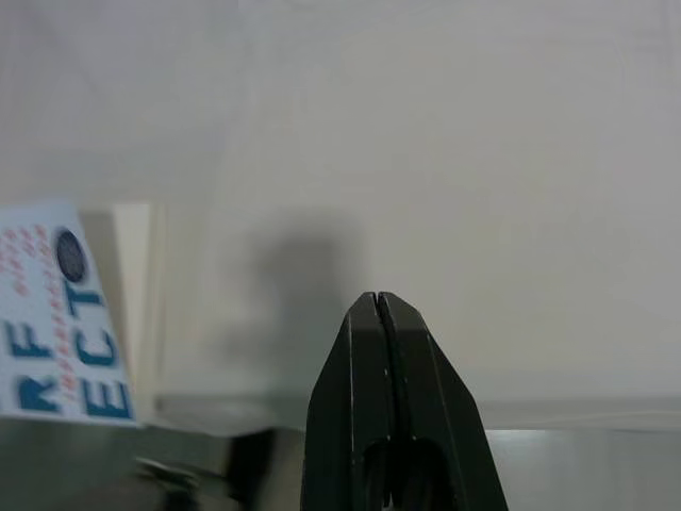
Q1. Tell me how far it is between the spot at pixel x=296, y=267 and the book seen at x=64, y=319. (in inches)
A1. 5.7

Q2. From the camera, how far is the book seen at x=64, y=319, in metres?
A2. 0.260

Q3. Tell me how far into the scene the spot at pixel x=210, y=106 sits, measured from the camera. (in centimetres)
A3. 30.0

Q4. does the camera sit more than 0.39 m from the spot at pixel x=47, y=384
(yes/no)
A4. no

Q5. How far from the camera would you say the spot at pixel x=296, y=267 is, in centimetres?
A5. 26.2

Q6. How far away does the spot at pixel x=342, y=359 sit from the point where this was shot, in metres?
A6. 0.081

